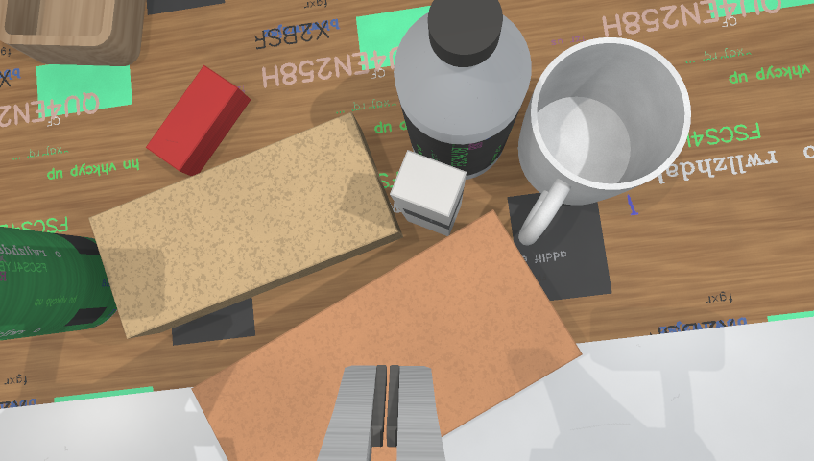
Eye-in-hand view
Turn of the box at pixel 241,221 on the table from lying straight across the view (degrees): 21
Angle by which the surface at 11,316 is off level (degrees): 90
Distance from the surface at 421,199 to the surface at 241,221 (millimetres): 141
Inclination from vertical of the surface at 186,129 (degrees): 90
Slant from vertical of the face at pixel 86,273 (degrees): 0
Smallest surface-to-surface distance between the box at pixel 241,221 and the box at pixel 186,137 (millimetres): 12
